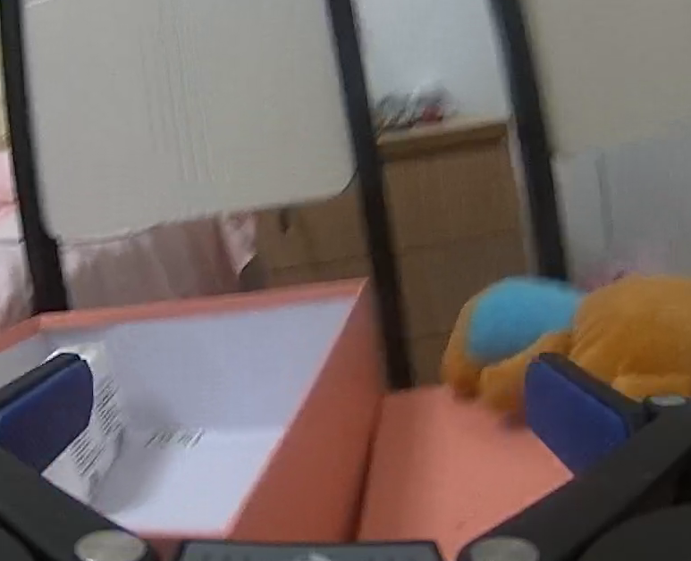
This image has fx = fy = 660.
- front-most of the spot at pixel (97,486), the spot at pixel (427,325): spot at pixel (97,486)
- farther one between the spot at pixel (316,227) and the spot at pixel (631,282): spot at pixel (316,227)
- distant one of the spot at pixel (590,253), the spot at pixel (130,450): spot at pixel (590,253)
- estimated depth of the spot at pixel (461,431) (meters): 0.411
